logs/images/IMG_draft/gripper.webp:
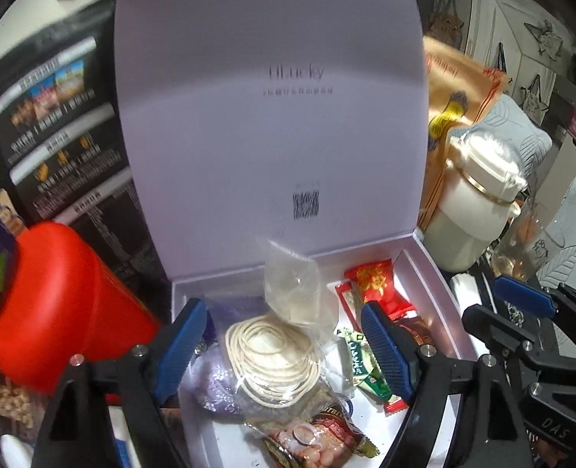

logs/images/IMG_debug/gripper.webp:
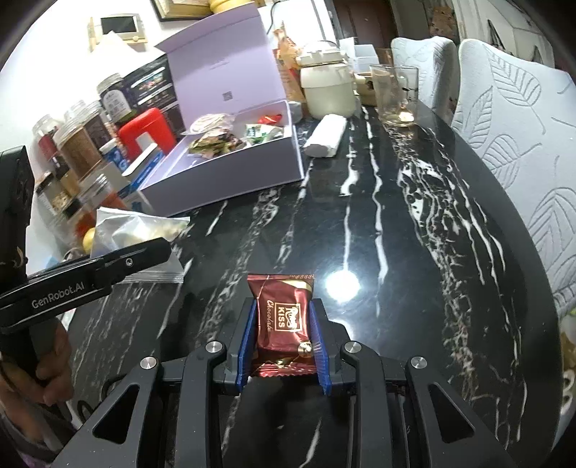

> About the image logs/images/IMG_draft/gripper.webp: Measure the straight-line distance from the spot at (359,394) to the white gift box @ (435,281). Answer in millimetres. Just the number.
118
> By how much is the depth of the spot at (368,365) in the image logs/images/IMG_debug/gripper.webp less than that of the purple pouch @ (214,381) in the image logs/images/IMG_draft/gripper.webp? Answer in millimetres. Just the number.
75
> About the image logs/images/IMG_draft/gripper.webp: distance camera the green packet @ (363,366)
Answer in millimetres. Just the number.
162
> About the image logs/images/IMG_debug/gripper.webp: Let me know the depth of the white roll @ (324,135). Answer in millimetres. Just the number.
287
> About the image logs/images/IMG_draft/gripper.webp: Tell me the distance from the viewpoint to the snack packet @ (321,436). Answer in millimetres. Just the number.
98
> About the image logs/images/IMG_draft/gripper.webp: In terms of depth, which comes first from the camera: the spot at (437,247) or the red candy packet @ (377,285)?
red candy packet @ (377,285)
